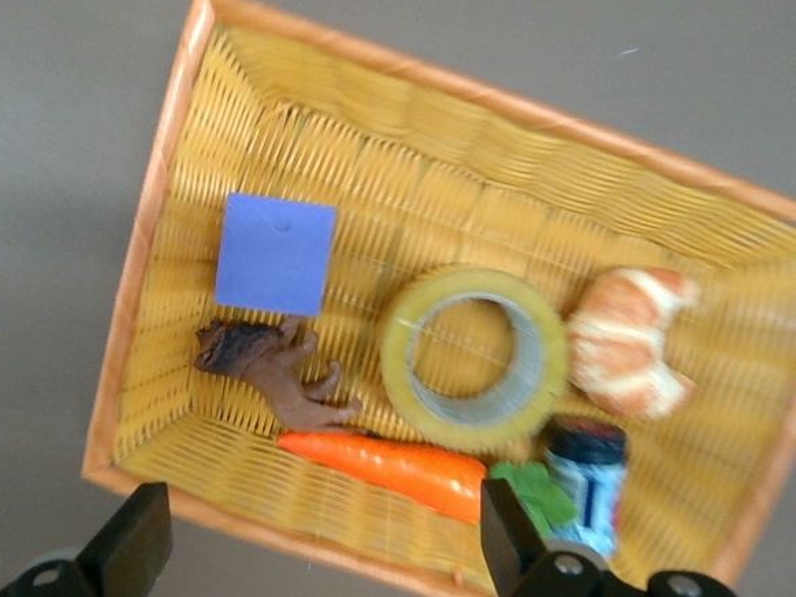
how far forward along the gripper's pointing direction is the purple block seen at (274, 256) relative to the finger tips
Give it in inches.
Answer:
around 5.3 in
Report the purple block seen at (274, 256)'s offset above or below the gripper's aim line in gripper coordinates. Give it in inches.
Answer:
up 2.6 in
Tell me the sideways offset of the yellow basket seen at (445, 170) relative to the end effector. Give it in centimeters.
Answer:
right 6.7 cm
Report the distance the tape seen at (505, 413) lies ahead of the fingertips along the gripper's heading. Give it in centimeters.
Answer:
around 15.9 cm
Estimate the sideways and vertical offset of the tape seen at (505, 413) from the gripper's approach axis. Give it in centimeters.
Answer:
right 10.1 cm and down 3.2 cm
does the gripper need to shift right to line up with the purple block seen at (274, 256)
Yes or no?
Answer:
no
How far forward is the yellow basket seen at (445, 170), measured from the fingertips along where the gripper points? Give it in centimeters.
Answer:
around 19.4 cm
